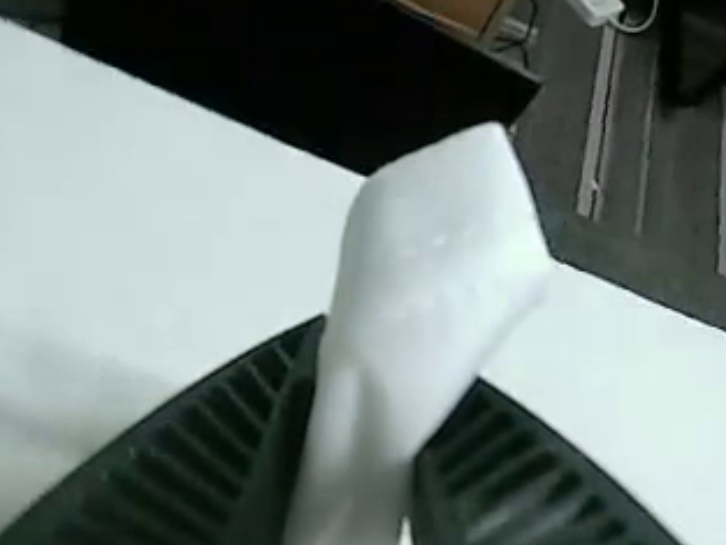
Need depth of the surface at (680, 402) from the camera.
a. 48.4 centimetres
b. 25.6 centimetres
a
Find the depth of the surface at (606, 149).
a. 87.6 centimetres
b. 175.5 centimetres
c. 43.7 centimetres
b
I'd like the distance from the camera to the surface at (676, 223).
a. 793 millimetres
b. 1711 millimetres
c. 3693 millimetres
b
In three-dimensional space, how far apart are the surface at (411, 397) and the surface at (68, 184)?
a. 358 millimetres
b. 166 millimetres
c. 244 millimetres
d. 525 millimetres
a
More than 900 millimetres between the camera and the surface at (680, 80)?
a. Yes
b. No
a
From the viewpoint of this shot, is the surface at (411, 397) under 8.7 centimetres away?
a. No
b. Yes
a
